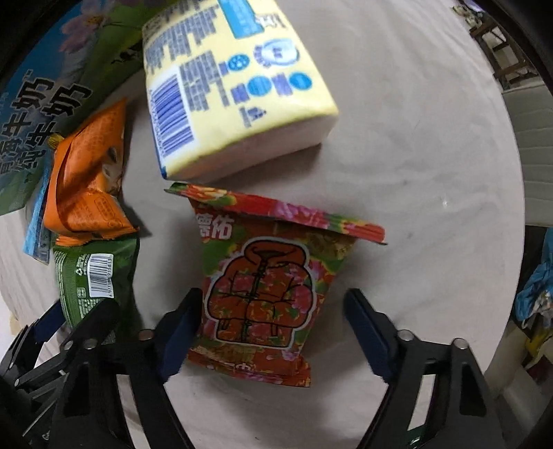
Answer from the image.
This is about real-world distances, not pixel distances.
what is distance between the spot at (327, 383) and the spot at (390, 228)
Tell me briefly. roughly 11.0 centimeters
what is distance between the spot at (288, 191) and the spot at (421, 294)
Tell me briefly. roughly 9.7 centimeters
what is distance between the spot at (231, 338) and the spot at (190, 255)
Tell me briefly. roughly 5.1 centimeters
